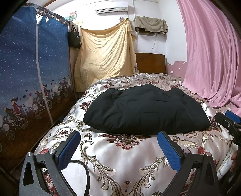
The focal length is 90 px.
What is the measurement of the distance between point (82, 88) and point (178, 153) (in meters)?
1.639

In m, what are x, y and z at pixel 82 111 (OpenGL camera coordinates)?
(-0.175, -0.029, -0.413)

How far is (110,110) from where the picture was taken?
313 millimetres

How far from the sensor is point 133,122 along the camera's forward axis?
27.2 centimetres

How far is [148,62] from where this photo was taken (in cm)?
183.0

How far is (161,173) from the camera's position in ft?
0.403

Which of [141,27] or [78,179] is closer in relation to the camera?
[78,179]

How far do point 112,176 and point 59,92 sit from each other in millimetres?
1109

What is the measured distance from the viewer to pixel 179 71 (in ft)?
4.580

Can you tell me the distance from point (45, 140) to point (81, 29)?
6.796ft

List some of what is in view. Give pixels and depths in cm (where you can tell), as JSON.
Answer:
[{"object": "bed", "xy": [120, 158], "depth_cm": 15.5}, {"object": "blue fabric wardrobe", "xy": [30, 75]}, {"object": "black quilted jacket", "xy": [144, 110], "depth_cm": 28.6}, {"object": "yellow sheet", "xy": [105, 55], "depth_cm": 151.5}, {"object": "pink curtain", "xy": [210, 57]}]

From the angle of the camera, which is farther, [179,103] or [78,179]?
[179,103]

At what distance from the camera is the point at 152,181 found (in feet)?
0.376

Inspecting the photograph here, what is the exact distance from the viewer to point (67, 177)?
106 mm

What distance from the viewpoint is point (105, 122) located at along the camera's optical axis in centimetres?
27.6

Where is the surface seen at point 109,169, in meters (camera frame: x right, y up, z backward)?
(-0.017, -0.112, -0.132)

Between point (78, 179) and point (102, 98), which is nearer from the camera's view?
point (78, 179)

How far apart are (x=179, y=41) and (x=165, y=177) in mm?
1952
